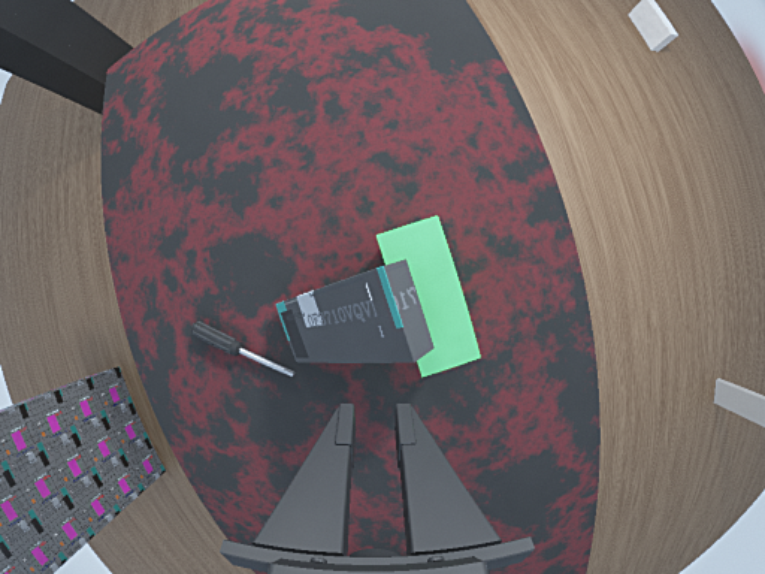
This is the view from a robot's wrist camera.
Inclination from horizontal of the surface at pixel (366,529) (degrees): 0
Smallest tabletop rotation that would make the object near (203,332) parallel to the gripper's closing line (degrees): 20
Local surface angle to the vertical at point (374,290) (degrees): 48
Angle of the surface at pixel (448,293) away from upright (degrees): 90
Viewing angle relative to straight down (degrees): 4
